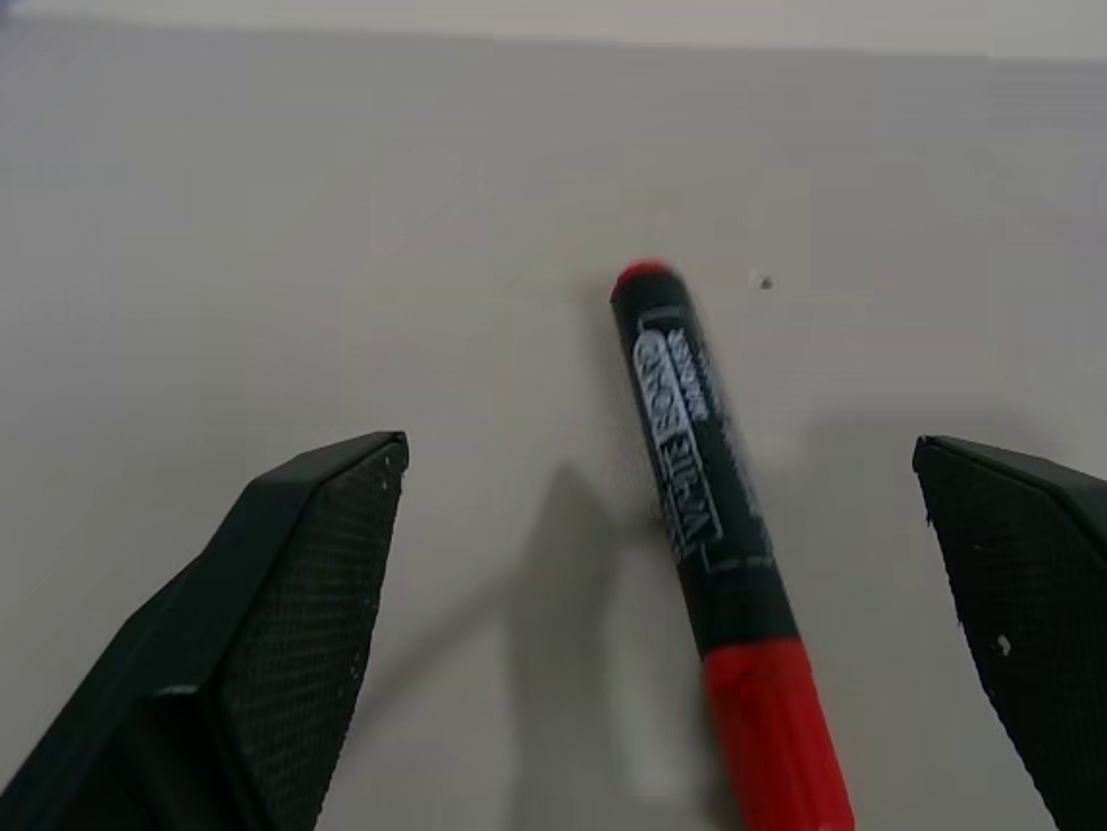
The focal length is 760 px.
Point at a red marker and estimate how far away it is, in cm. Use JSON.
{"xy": [782, 760], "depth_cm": 11.7}
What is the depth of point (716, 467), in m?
0.15
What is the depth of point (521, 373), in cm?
17.4
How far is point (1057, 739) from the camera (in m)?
0.07
